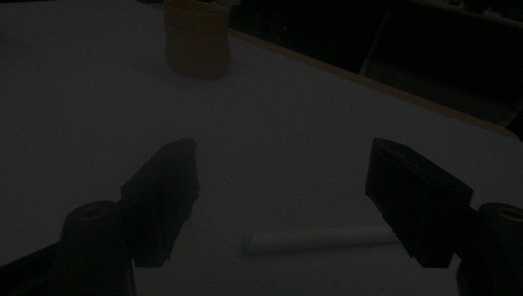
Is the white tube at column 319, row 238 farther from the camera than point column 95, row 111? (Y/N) N.
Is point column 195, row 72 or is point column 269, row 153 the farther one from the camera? point column 195, row 72
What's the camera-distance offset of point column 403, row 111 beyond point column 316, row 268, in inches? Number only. 7.6
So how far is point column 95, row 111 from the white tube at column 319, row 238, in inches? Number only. 9.1
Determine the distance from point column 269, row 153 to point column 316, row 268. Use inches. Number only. 4.3
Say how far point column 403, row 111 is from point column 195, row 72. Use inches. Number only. 11.0
